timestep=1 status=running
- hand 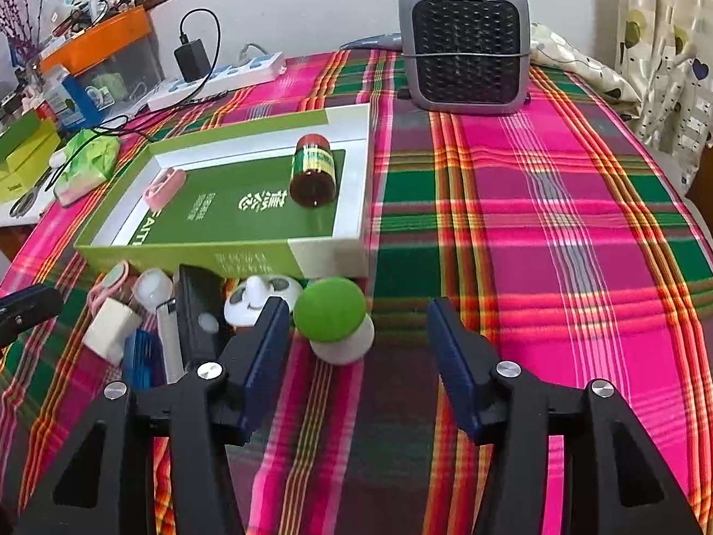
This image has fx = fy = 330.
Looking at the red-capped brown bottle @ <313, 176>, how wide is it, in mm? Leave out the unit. 29
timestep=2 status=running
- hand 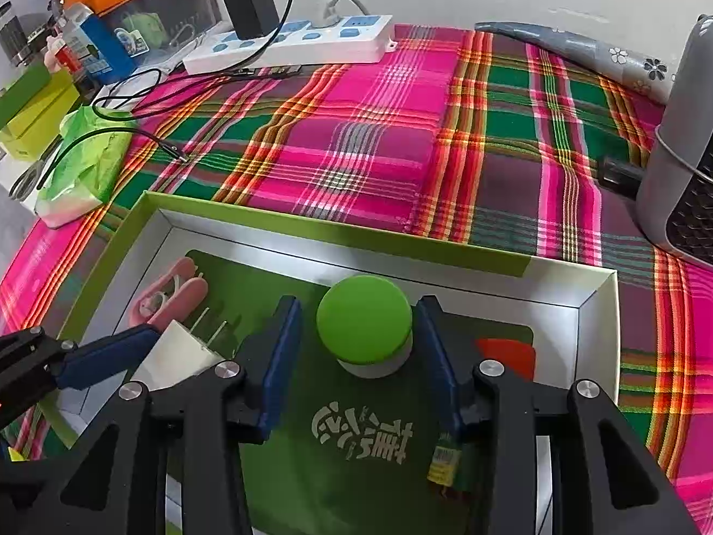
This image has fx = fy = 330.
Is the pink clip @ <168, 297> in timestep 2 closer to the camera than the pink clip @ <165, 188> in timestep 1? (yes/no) Yes.
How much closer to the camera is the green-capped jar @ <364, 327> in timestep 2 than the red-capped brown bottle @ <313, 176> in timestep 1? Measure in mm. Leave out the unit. 107
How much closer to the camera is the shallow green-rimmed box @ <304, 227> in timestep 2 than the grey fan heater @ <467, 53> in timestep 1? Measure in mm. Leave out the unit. 107
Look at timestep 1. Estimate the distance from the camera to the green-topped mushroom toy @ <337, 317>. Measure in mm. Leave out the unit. 139
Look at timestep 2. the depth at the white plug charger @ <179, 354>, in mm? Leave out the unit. 122
